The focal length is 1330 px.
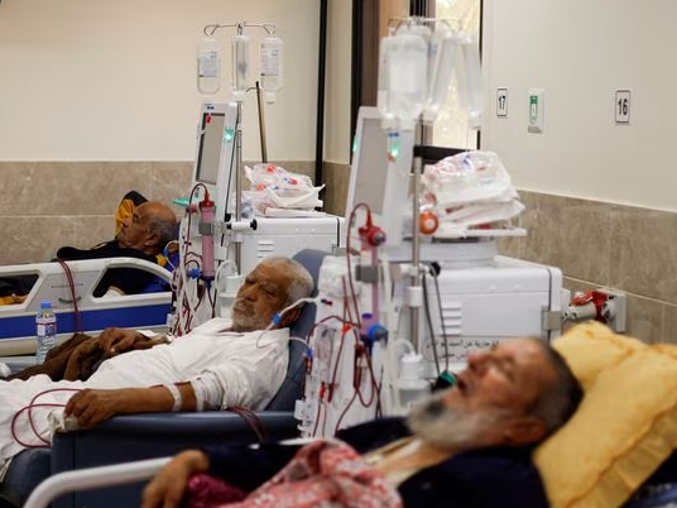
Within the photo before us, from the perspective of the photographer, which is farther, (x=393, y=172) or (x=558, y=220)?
(x=558, y=220)

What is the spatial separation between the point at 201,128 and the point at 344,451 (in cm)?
264

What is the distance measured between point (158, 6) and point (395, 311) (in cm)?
355

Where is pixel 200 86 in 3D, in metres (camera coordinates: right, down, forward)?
(-0.56, -0.68, 5.38)

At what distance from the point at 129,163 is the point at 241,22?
2.90 ft

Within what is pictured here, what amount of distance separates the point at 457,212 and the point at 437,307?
27cm

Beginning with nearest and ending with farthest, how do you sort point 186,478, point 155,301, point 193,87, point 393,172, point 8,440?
point 186,478 → point 393,172 → point 8,440 → point 155,301 → point 193,87

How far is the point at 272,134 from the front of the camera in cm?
662

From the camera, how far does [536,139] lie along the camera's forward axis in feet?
15.2

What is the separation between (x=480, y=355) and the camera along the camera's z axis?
8.34ft

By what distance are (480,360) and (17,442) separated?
1740 mm

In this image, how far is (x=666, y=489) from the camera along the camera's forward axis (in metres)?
2.37

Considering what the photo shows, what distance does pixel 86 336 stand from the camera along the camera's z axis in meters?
4.42

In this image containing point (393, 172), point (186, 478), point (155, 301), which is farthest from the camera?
point (155, 301)

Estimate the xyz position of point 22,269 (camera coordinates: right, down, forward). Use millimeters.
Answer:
(-1214, 60, 5039)

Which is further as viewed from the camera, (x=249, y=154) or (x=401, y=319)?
(x=249, y=154)

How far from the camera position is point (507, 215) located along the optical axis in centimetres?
335

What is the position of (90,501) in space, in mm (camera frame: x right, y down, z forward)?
(-680, 678, 3605)

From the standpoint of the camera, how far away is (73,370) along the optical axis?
429cm

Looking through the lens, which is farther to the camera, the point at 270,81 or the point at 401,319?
the point at 270,81

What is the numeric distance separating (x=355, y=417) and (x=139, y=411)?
69cm

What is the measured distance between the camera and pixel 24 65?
608 cm

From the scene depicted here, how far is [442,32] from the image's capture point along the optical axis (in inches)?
124
